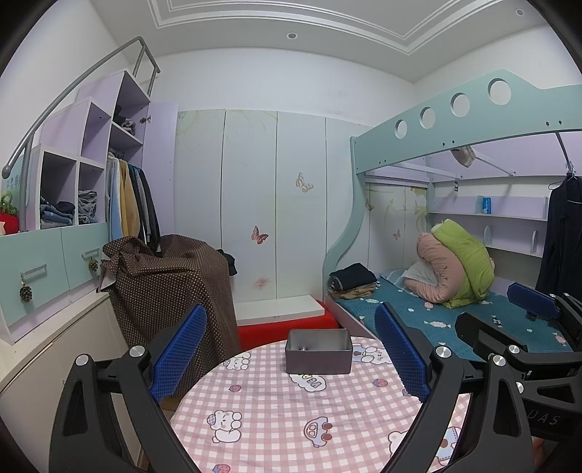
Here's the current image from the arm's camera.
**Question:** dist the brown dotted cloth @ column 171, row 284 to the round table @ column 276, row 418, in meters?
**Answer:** approx. 0.69m

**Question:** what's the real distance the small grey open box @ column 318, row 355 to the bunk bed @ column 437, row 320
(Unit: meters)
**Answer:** approx. 1.07m

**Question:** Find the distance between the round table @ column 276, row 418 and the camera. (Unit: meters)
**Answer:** approx. 0.31m

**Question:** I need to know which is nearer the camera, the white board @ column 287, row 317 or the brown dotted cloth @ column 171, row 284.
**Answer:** the brown dotted cloth

